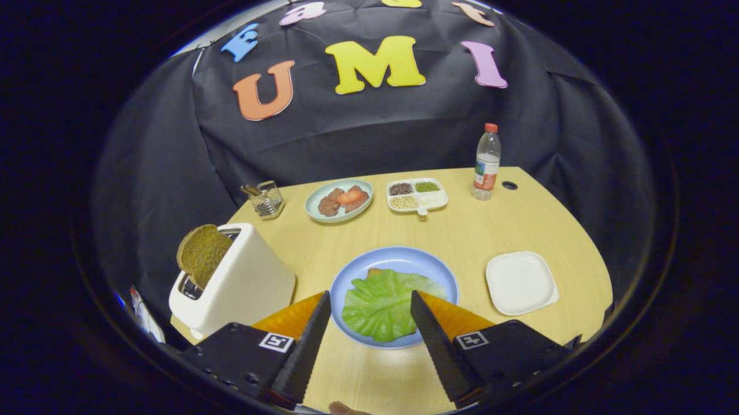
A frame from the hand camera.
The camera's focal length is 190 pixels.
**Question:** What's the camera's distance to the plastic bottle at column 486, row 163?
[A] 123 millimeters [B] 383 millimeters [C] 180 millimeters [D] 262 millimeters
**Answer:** B

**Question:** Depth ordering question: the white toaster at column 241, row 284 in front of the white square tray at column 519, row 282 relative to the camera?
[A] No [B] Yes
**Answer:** B

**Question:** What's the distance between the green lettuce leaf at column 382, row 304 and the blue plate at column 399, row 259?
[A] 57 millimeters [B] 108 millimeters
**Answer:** B

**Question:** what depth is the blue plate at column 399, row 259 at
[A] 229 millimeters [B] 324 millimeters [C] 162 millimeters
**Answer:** B

